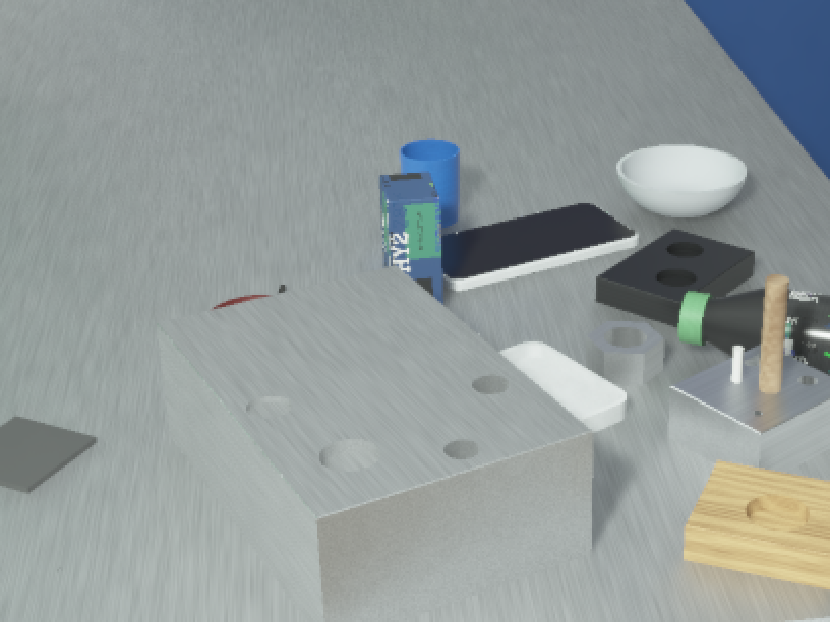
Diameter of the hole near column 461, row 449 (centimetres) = 1.6
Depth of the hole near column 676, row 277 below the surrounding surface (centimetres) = 0.6
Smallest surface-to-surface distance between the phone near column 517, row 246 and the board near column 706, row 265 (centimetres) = 2.3
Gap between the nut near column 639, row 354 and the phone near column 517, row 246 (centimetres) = 11.2
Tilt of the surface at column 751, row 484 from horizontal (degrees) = 0
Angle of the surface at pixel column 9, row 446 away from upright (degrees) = 90
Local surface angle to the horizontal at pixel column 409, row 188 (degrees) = 0
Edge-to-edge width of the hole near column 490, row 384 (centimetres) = 1.8
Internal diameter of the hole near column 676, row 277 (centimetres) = 2.5
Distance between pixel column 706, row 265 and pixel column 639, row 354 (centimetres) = 13.0
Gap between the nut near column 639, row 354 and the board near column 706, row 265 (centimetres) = 3.8
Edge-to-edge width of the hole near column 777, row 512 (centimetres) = 3.0
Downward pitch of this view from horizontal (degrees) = 27
